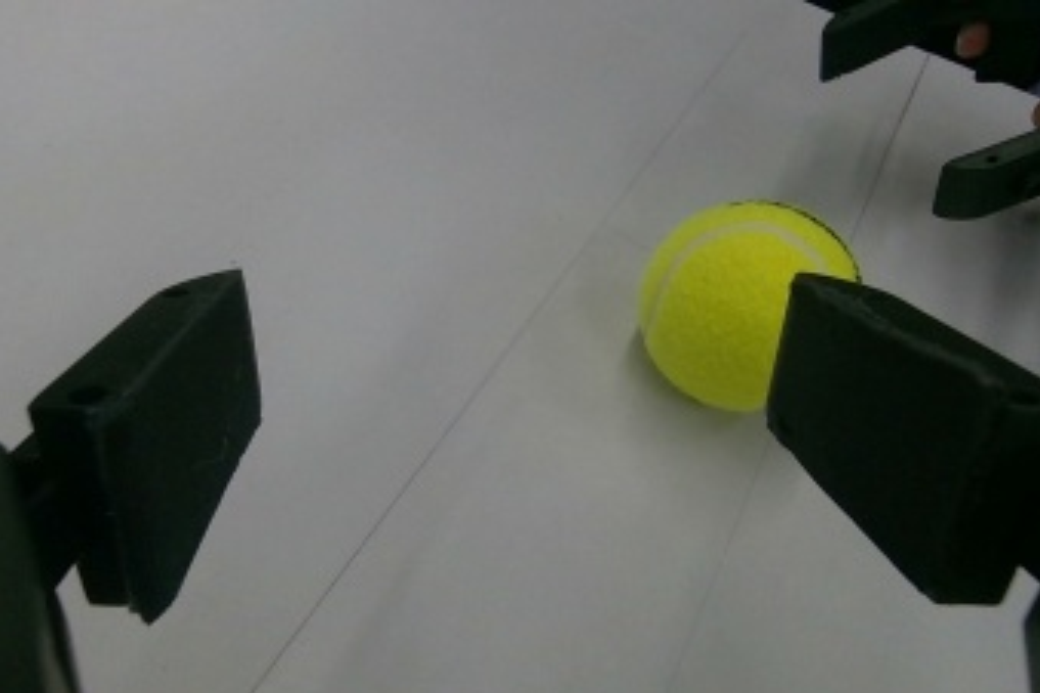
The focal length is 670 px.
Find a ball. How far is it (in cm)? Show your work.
Position in the image: (737, 305)
Opposite edges: (670, 380), (797, 210)
Span in the image = sqrt((797 - 670)^2 + (380 - 210)^2) = 212 px
Physical span: about 6.3 cm
Depth = focal length * physical span / span in the image = 670 * 6.3 / 212 = 19.9 cm
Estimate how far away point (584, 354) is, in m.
0.238
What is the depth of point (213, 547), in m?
0.184
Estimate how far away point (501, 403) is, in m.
0.222
